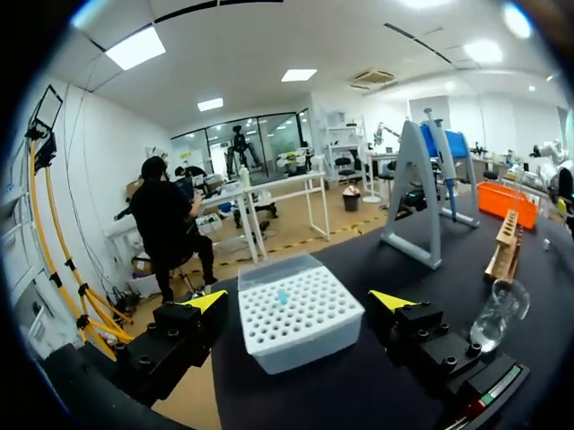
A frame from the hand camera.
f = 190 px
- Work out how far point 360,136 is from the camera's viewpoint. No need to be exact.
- ~455 centimetres
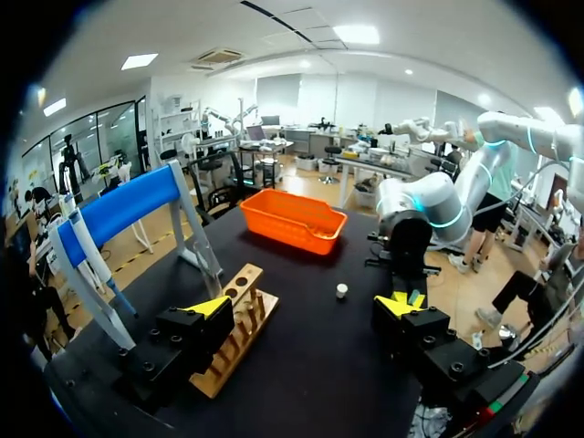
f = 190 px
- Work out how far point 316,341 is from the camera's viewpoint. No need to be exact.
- ~31 centimetres
